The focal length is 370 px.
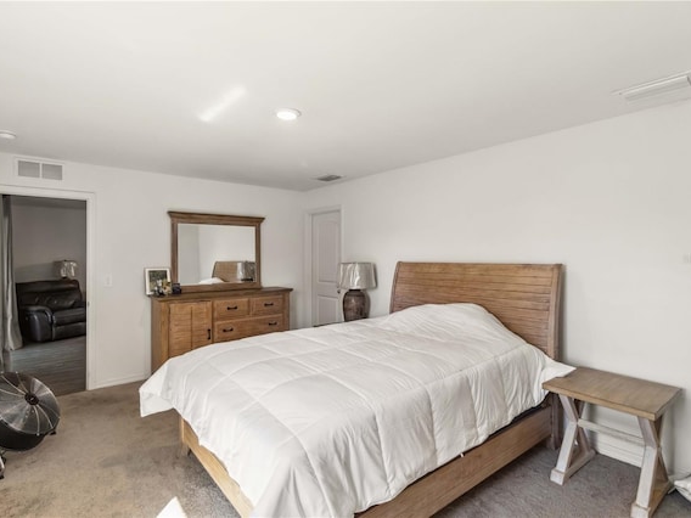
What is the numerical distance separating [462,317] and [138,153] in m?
3.14

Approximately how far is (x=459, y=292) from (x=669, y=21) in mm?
2210

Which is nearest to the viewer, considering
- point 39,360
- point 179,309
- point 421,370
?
point 421,370

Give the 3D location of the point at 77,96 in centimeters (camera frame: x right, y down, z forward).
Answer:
(-154, -93, 209)

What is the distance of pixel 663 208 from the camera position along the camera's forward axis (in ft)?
7.82

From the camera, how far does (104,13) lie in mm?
1379

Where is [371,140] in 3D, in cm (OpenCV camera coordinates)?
(21, -97, 303)

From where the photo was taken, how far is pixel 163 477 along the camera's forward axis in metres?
2.24

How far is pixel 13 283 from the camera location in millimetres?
5239

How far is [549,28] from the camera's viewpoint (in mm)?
1555

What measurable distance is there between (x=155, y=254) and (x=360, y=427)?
3.48 meters

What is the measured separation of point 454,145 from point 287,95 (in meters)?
1.65

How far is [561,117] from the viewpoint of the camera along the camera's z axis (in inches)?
101

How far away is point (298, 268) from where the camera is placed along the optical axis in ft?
17.6

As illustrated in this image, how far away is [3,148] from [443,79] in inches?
144

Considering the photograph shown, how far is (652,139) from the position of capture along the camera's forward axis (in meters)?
2.42

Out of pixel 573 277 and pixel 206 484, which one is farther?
pixel 573 277

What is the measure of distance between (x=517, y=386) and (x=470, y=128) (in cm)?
182

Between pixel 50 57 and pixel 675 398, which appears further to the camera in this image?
pixel 675 398

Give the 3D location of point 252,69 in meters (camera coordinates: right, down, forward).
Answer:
(-0.46, -0.94, 1.82)

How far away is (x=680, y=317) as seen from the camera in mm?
2325

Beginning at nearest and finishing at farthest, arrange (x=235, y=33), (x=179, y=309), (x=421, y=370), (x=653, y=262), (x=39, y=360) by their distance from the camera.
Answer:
(x=235, y=33), (x=421, y=370), (x=653, y=262), (x=179, y=309), (x=39, y=360)

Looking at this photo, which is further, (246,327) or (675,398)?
(246,327)
